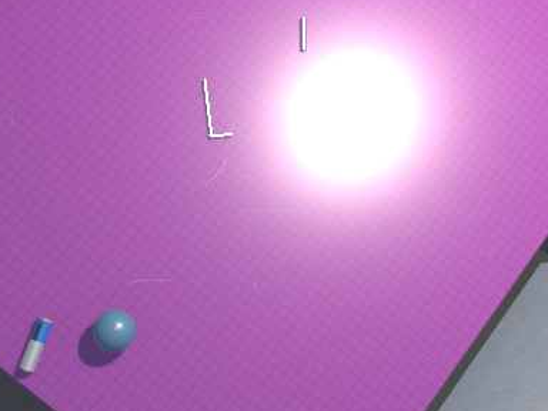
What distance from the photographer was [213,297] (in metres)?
0.790

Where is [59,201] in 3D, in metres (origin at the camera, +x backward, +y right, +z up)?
(-0.780, -0.209, 0.003)

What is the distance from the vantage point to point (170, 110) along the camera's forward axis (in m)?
0.813

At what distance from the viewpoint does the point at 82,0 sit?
32.10 inches

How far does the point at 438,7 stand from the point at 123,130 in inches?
14.32

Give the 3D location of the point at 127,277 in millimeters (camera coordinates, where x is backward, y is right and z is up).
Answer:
(-780, -142, -70)

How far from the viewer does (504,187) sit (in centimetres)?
85.8

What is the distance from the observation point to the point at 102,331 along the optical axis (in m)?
0.732

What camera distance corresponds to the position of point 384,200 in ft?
2.737

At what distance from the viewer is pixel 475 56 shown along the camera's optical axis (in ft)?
2.874

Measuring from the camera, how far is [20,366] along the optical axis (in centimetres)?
74.0
